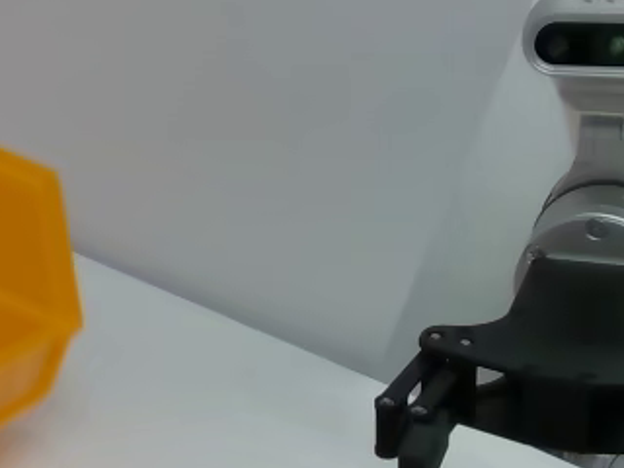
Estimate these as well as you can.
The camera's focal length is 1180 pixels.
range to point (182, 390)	0.681 m.
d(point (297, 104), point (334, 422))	0.240 m.
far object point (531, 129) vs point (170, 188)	Point (531, 129).
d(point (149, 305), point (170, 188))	0.099 m.
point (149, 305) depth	0.809 m.
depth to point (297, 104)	0.845 m.
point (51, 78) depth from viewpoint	0.861 m.
